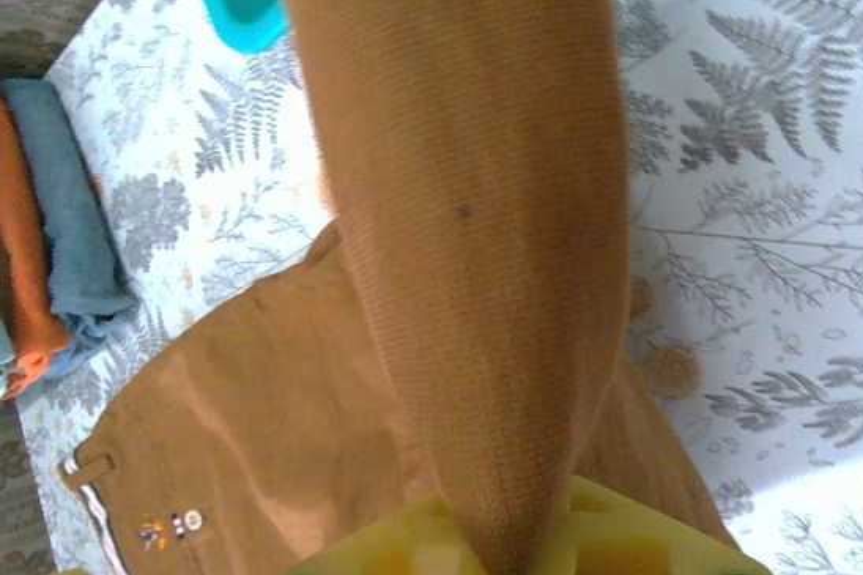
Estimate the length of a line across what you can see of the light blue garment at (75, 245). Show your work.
Actual span: about 26.6 cm
Opposite edges: (50, 86), (93, 353)
Span in the image = sqrt((93 - 50)^2 + (353 - 86)^2) = 270 px
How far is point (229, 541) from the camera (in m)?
0.42
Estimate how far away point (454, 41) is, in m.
0.06
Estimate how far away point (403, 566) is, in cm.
7.1
